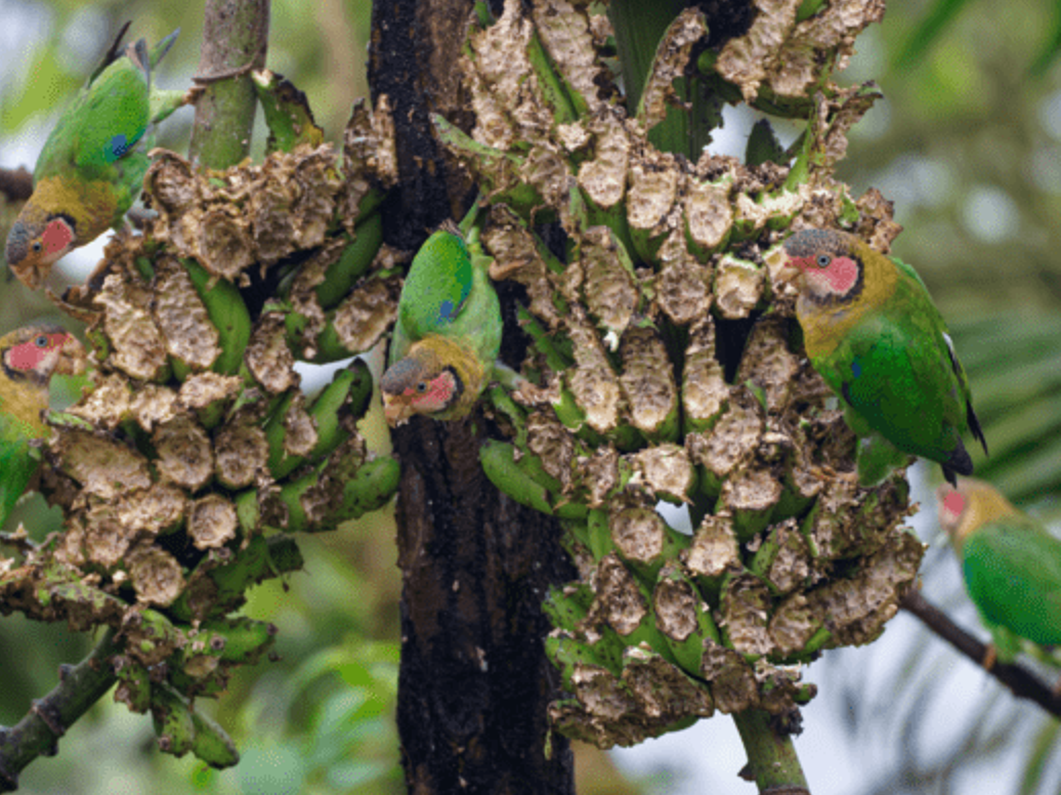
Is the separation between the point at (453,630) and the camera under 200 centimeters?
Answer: Yes
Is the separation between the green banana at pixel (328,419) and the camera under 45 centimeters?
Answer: No
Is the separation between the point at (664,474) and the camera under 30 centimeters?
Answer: No
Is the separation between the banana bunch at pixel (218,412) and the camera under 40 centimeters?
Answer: No
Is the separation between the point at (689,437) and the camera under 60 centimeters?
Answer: No
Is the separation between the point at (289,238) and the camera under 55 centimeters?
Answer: No
